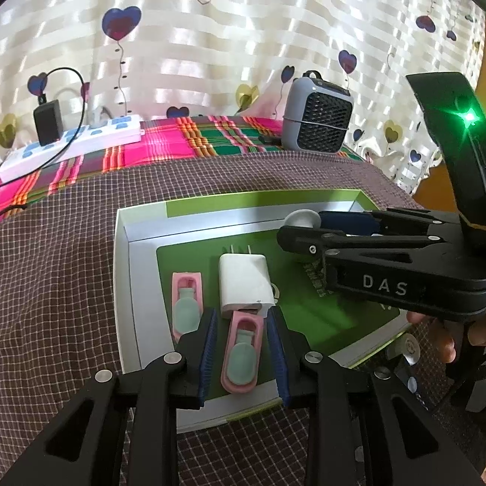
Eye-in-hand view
> With the camera at the origin and axes x right, y down, z forward, what are the coordinates of the white power strip in metres?
(-0.242, -0.156, 0.242)
> What is the 3D position of the pink clip relative to the camera, given as x, y, z in metres with axes x right, y down, z forward?
(0.001, 0.052, 0.106)
> Please provide the camera-relative position of the white charger plug as an (x, y, z) triple in metres, using the convention x right, y down, z forward.
(0.003, 0.019, 0.139)
